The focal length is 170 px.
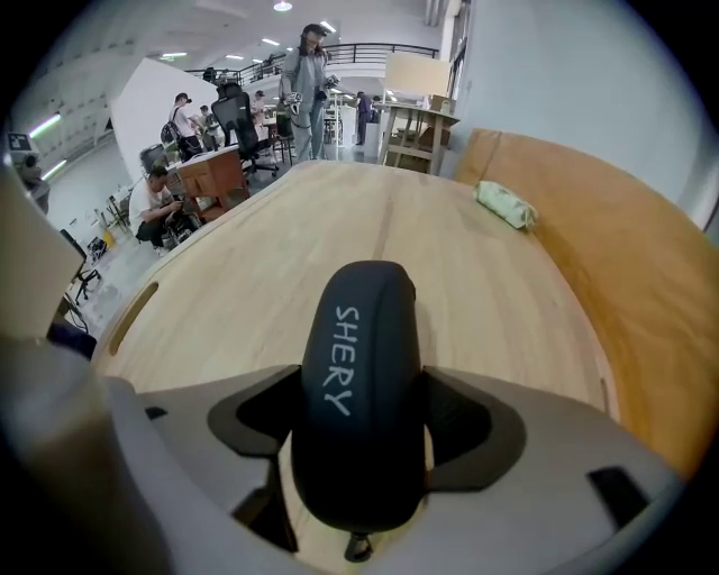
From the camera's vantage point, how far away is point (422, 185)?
1.303 feet

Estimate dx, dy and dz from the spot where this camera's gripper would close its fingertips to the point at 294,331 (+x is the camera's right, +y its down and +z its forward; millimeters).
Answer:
(-47, -15, 30)

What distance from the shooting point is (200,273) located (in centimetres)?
17.0

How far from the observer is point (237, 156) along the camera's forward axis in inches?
46.51

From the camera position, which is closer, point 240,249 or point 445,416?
point 445,416

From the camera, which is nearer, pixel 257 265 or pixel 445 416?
pixel 445 416

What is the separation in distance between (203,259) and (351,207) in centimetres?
24.8

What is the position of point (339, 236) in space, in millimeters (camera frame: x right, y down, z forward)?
(-25, -69, 224)

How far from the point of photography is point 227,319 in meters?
0.137

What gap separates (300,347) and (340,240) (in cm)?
14.4

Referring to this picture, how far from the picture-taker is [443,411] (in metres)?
0.072

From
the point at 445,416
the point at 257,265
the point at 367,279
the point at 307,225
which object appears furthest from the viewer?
the point at 307,225

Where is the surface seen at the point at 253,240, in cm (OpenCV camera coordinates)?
(-14.8, -6.5, 21.2)

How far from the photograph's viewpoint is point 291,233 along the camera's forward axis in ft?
0.741

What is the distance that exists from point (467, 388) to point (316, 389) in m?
0.077

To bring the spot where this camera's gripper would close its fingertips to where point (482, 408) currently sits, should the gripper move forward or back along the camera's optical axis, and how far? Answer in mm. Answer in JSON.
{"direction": "back", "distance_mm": 56}

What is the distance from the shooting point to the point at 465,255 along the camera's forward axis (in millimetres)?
217

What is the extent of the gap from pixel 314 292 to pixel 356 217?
0.158 metres

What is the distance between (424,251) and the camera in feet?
0.708

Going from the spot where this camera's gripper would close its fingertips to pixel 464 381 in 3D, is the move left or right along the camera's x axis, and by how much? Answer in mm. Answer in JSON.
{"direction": "right", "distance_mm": 62}

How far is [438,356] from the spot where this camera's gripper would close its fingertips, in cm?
7.8

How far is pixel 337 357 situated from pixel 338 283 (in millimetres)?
49

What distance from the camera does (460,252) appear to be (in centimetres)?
22.1

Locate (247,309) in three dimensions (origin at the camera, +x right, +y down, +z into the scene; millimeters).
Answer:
(-107, 22, 146)

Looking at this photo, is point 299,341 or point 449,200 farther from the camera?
point 449,200

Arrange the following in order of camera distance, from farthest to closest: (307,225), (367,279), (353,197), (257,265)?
(353,197), (307,225), (257,265), (367,279)

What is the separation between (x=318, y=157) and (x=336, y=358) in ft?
10.786
